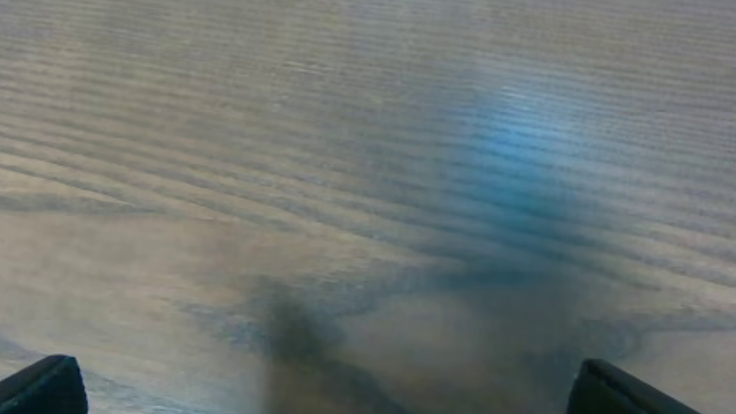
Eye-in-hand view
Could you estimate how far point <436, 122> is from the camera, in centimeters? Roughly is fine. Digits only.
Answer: 22
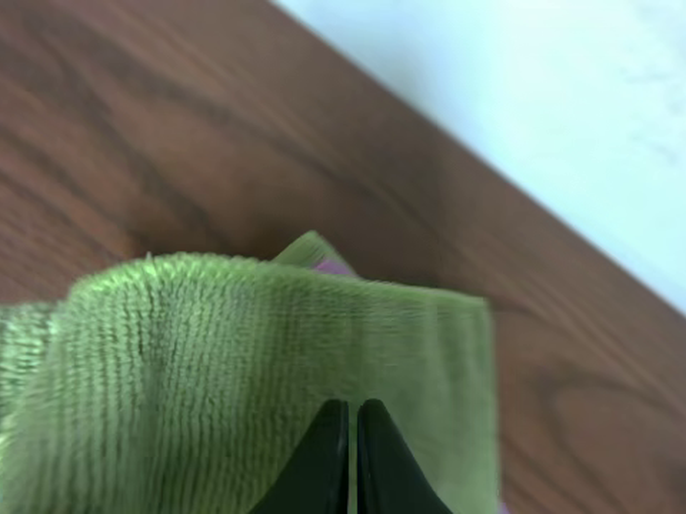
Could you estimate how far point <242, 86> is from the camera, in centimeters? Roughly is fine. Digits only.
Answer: 23
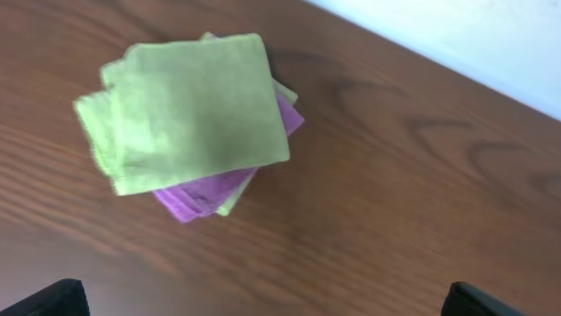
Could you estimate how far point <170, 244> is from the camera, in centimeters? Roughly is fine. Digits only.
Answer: 36
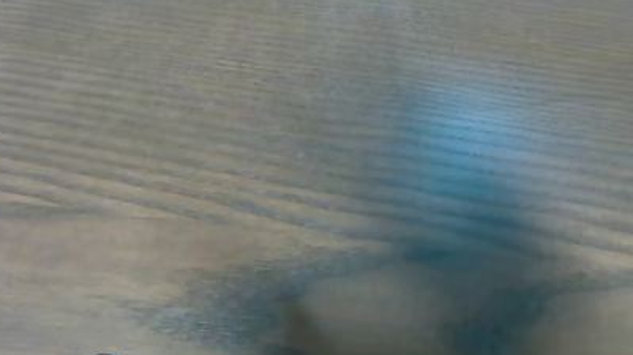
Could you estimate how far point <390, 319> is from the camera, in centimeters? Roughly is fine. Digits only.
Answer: 19
